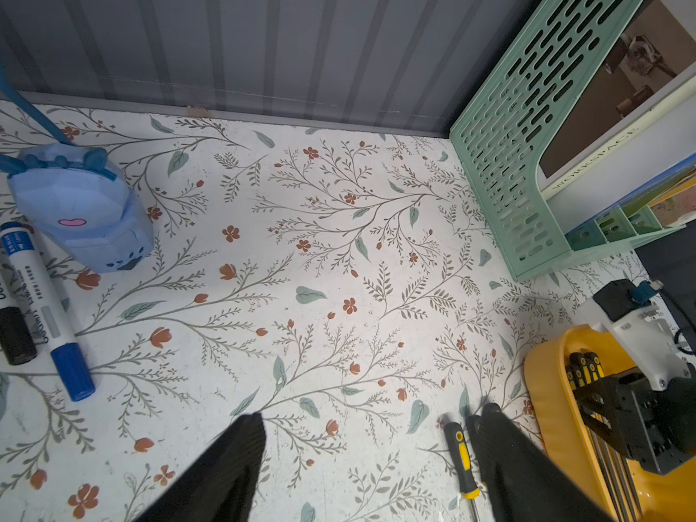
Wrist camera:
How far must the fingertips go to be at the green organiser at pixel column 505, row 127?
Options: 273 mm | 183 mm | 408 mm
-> 408 mm
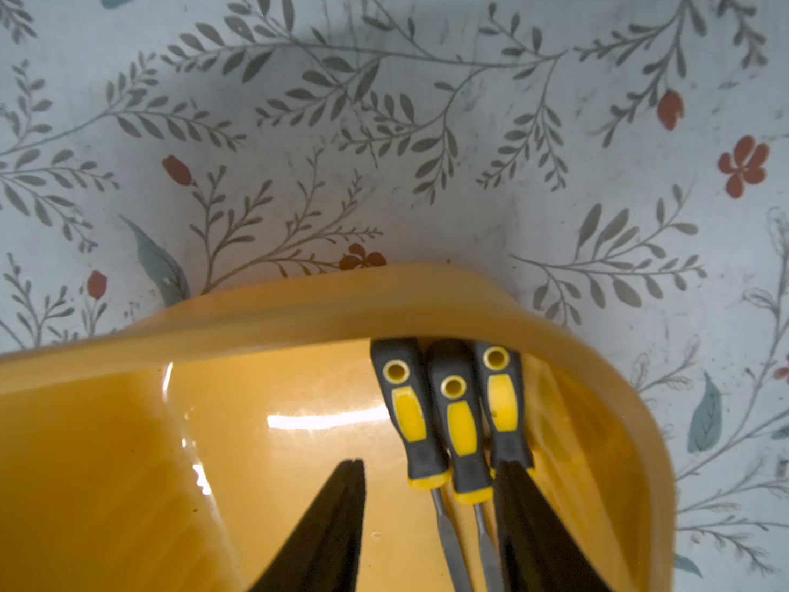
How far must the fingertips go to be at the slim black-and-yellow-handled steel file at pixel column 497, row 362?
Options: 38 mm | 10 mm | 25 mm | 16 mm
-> 38 mm
